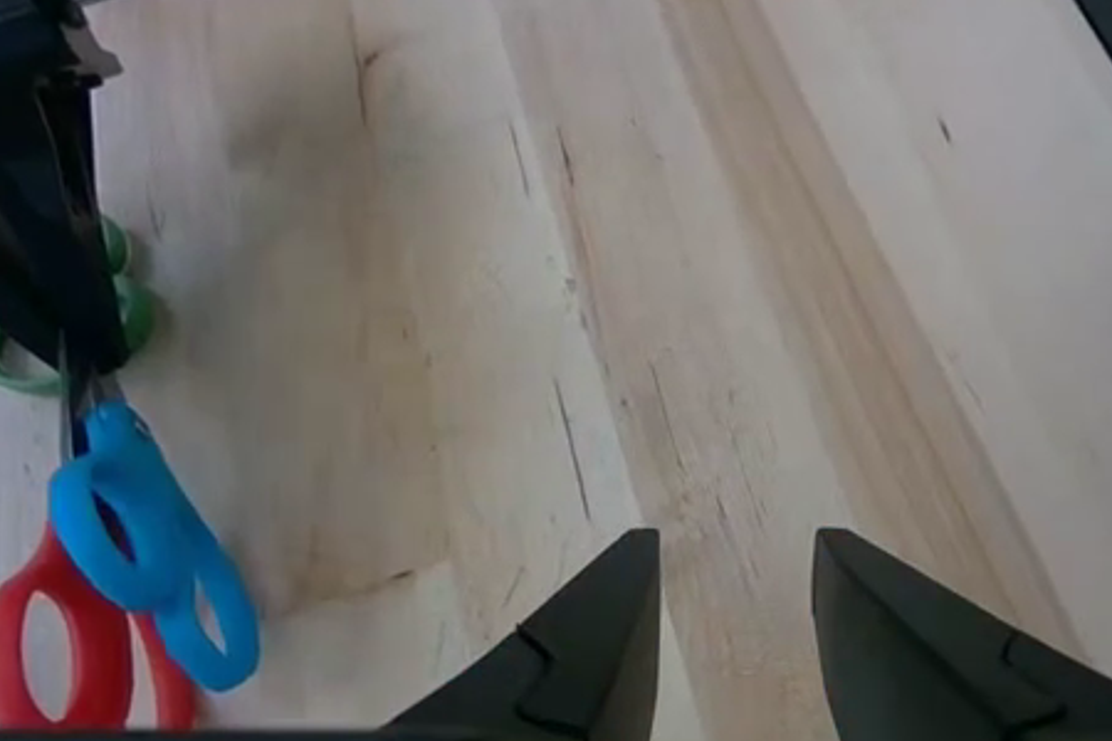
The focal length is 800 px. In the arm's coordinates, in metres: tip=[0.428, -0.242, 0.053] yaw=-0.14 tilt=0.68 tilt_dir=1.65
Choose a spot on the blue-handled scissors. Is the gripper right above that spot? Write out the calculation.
Blue-handled scissors: at (112, 485)
Going straight down, the gripper lands at: (769, 602)
Gap right in the image: about -0.139 m
Gap up in the image: about 0.025 m
Image right, in the arm's axes = (cos(yaw), sin(yaw)) = (cos(-0.14), sin(-0.14)) = (0.990, -0.140)
Image up, in the arm's axes = (-sin(yaw), cos(yaw)) = (0.140, 0.990)
Move = gap right * image right + gap up * image up = -0.139 * (0.990, -0.140) + 0.025 * (0.140, 0.990) = (-0.134, 0.044) m
Goal = tip + move = (0.428, -0.242) + (-0.134, 0.044) = (0.294, -0.198) m
Length of the move = sqrt((-0.134)^2 + 0.044^2) = 0.141 m
Lined up (within 0.02 m)? 0.141 >= 0.02, so no
